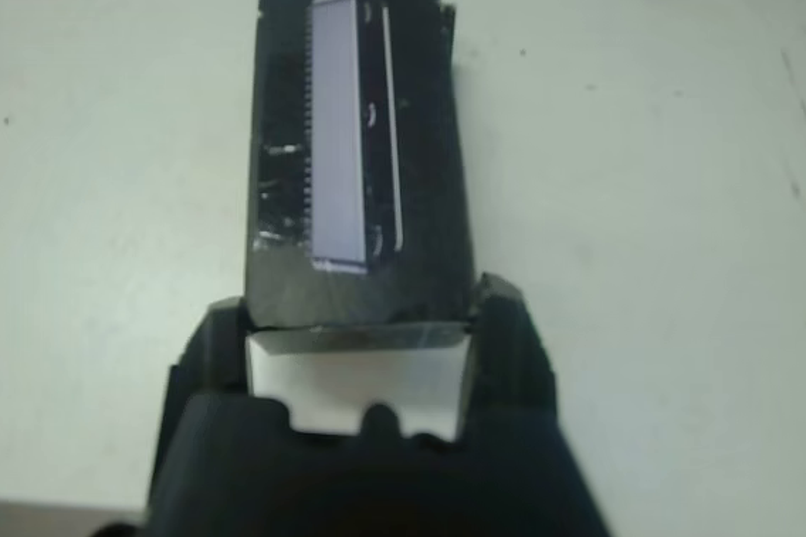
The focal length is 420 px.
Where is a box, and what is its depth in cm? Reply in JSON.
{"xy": [361, 247], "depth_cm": 9.9}
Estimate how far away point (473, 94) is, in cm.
17.0
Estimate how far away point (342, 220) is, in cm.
10.1
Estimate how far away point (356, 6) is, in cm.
11.6
